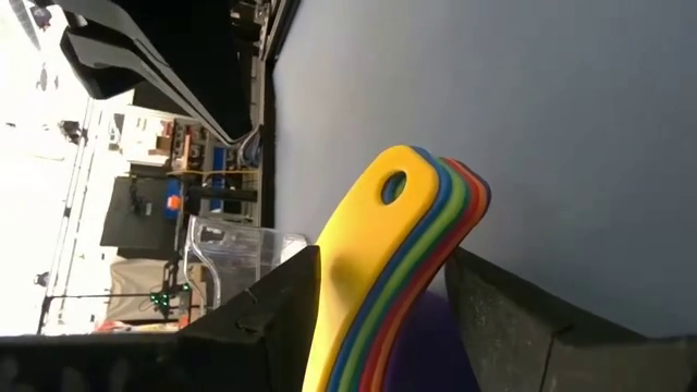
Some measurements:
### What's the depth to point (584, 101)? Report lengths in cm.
about 10 cm

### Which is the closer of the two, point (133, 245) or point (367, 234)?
point (367, 234)

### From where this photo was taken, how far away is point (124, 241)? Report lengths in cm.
about 271 cm

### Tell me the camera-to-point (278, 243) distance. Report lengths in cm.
about 33 cm

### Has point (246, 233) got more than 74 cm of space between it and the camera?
nope

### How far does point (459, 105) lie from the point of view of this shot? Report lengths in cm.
about 15 cm

